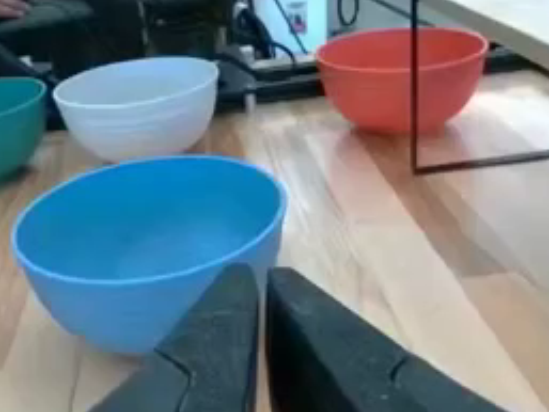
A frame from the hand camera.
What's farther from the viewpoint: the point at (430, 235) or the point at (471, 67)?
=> point at (471, 67)
